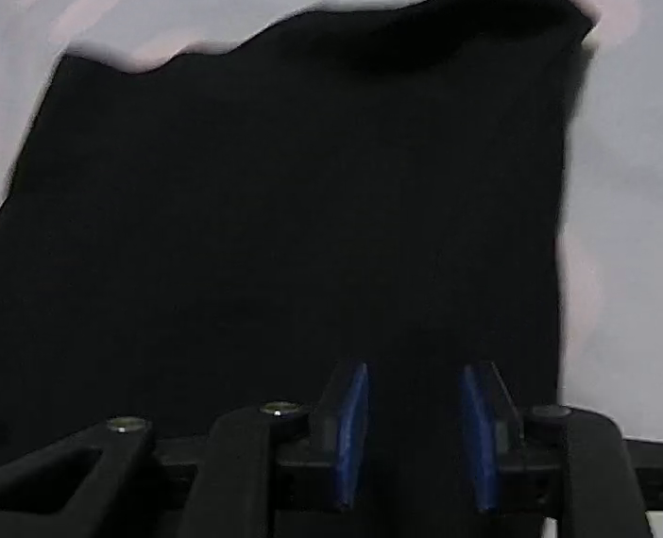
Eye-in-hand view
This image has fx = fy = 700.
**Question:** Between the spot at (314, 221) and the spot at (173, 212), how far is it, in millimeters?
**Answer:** 79 mm

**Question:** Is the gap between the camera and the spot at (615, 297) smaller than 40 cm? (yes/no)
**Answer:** yes

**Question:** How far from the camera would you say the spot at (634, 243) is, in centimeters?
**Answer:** 26 cm

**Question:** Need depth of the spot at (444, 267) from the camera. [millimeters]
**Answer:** 264 mm

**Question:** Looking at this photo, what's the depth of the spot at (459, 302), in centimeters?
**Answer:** 25 cm

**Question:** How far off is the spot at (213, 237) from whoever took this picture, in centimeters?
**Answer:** 32 cm

